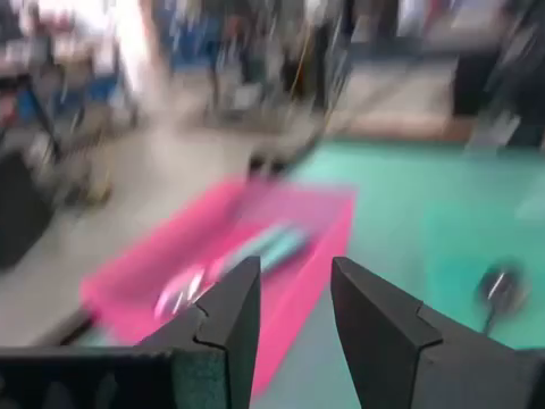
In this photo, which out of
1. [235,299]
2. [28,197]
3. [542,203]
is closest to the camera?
[235,299]

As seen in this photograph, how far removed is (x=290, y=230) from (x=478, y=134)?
412 mm

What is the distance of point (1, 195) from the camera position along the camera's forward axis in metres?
2.042

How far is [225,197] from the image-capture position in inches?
19.72

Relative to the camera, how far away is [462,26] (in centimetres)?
104.1

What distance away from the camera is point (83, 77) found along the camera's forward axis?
140.85 inches

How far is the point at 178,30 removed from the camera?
4.340 m

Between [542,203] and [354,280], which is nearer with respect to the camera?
[354,280]

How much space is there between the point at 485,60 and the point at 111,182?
2.893 meters

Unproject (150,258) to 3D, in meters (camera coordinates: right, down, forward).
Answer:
(-0.135, 0.060, 0.401)

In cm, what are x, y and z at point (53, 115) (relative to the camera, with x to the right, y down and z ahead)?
(-198.7, -80.9, 327.2)

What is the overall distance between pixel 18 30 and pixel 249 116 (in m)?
2.252

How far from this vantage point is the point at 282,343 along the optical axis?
30.5cm

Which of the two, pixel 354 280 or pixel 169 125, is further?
pixel 169 125

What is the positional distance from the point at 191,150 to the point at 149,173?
54.4 centimetres

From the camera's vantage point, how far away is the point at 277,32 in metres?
4.002

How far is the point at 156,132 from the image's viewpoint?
4224 millimetres

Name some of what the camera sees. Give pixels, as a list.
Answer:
- pink tray (236, 256)
